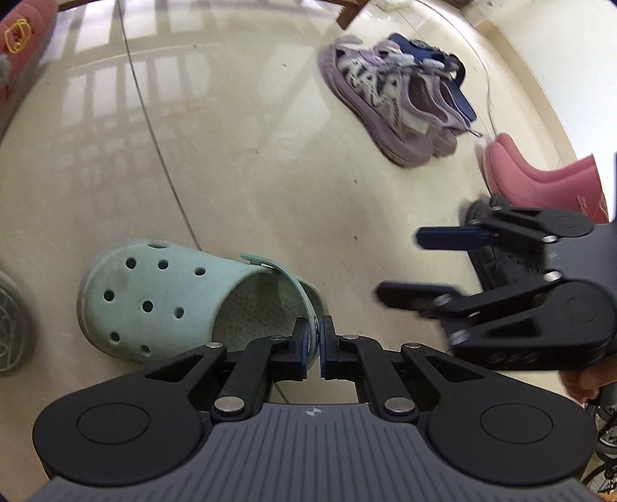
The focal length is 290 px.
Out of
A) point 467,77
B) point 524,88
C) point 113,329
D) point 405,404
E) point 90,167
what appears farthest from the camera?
point 524,88

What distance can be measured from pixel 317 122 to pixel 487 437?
0.970ft

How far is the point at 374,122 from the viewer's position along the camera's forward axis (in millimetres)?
296

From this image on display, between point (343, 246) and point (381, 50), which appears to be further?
point (381, 50)

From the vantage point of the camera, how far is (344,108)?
30.5 centimetres

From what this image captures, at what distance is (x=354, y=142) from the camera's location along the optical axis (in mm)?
297

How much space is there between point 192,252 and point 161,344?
5.8 cm

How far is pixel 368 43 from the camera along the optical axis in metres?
0.38

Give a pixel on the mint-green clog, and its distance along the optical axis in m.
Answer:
[162, 301], 0.142 m

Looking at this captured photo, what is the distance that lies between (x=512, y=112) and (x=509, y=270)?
0.72 m

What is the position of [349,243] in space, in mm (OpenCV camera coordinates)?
(29, -10, 262)

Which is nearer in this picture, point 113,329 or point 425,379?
point 425,379

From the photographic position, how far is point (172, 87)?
0.699ft

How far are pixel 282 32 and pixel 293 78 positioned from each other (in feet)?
0.31

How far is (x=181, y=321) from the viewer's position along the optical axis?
0.461 feet

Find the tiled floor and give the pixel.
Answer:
(269, 173)

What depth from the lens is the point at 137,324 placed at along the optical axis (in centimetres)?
13.4

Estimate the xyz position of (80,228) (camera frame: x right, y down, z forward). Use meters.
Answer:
(-0.173, -0.019, 0.159)

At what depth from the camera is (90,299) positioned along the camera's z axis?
0.12m
